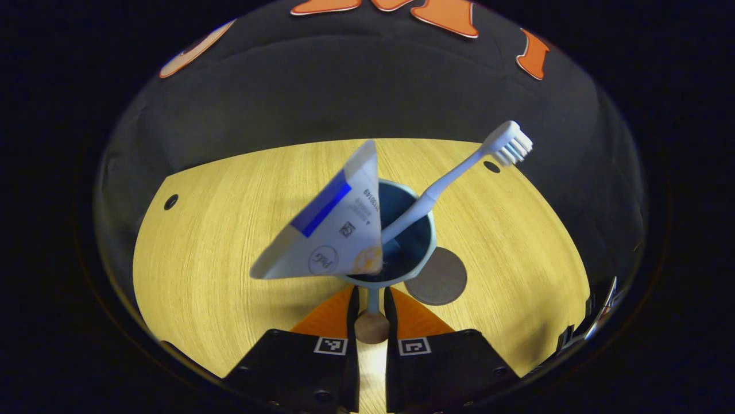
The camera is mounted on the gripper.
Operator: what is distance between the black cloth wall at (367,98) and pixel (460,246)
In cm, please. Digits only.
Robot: 32.9
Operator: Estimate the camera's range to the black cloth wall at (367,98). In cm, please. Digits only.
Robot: 28.6
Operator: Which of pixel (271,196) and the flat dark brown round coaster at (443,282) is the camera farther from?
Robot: pixel (271,196)
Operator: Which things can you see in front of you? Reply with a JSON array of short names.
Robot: ["cup", "toothbrush", "white tube", "dark round coaster", "wooden table", "black backdrop", "orange letters"]
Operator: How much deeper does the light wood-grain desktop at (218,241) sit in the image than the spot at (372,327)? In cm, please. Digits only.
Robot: 10.2
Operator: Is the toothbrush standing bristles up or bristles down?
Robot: It is standing with its bristle end up.
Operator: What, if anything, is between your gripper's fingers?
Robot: The handle of a blue cup is between my gripper's fingers.
